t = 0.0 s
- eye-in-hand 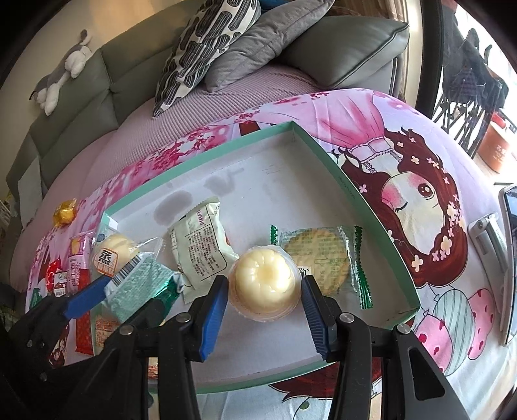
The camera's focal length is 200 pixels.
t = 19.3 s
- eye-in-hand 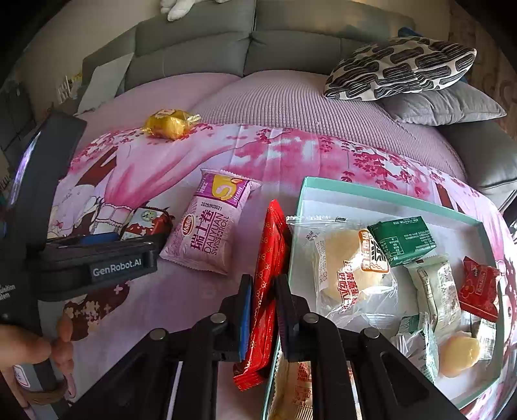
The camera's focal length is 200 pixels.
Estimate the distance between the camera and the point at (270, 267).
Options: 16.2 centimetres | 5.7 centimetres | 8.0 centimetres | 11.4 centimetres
11.4 centimetres
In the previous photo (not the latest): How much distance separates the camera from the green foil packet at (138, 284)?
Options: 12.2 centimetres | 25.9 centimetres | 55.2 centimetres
12.2 centimetres
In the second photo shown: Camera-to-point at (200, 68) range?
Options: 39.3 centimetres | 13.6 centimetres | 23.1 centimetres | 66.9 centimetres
66.9 centimetres
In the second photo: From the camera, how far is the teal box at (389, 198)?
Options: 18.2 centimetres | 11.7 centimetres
18.2 centimetres
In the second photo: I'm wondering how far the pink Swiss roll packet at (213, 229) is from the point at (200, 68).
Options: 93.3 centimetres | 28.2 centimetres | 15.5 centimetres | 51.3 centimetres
93.3 centimetres
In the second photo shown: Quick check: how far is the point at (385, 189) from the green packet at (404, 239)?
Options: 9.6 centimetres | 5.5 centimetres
9.6 centimetres
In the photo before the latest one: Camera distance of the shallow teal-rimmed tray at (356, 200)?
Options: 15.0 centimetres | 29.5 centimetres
15.0 centimetres
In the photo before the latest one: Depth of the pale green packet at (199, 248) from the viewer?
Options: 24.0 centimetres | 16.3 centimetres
16.3 centimetres
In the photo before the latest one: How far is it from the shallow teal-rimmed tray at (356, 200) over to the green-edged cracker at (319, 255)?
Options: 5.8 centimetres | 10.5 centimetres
5.8 centimetres
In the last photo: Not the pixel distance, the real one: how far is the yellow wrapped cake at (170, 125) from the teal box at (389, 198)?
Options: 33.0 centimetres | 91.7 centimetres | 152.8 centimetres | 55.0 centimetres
33.0 centimetres
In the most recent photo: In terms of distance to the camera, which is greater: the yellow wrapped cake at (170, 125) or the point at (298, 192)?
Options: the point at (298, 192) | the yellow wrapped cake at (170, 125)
the yellow wrapped cake at (170, 125)
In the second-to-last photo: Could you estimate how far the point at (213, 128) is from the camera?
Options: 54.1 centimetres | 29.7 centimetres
29.7 centimetres
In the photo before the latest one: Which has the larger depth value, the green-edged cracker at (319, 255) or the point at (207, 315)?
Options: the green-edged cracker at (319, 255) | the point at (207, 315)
the green-edged cracker at (319, 255)
